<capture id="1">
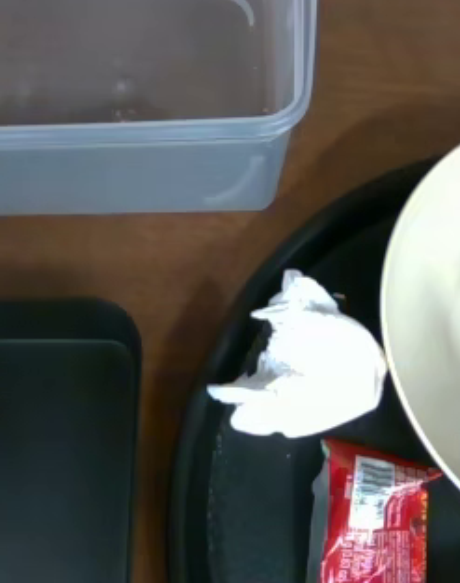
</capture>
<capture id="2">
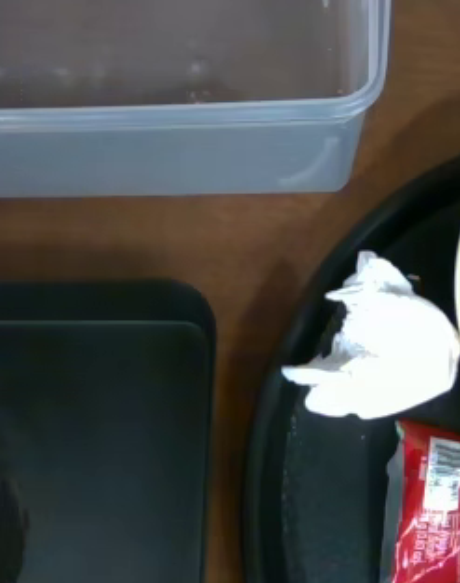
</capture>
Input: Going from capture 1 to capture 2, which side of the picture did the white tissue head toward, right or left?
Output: Right
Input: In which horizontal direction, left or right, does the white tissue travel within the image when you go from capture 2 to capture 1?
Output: Left
